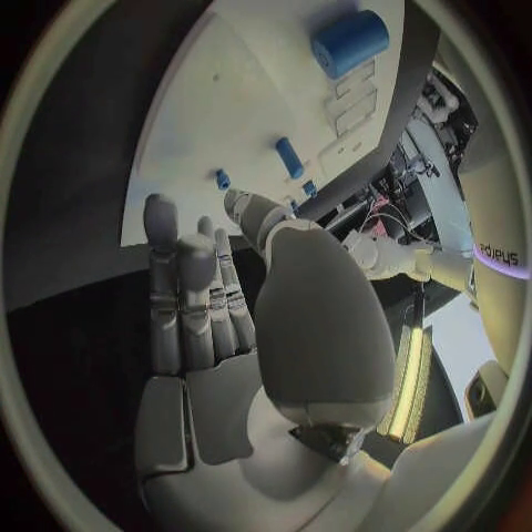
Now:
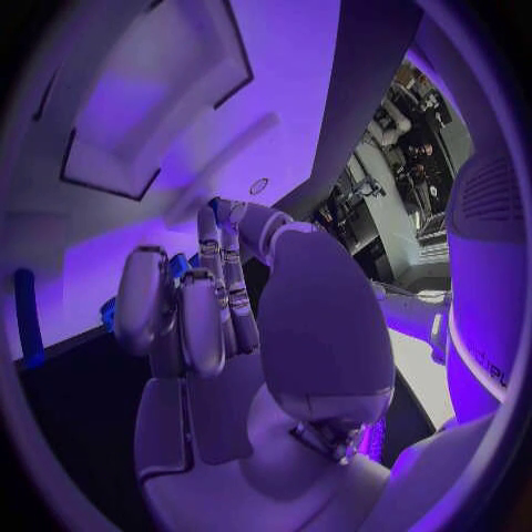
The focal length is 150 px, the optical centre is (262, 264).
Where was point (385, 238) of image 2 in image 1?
[438, 223]
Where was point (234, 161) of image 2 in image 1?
[354, 133]
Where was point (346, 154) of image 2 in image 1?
[399, 130]
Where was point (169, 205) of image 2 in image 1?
[328, 146]
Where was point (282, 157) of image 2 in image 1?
[368, 134]
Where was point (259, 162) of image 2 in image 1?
[360, 135]
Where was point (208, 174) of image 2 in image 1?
[345, 137]
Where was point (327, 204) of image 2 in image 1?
[384, 177]
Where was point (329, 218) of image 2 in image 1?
[388, 190]
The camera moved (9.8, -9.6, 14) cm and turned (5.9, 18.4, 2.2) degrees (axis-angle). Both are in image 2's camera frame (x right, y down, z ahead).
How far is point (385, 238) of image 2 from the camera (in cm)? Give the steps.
Same point in image 1: (438, 223)
Lens distortion: too large to triangulate
Estimated depth ≈ 232.3 cm
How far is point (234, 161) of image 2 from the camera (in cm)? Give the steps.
Same point in image 1: (354, 133)
Lens distortion: too large to triangulate
Estimated depth ≈ 9.8 cm
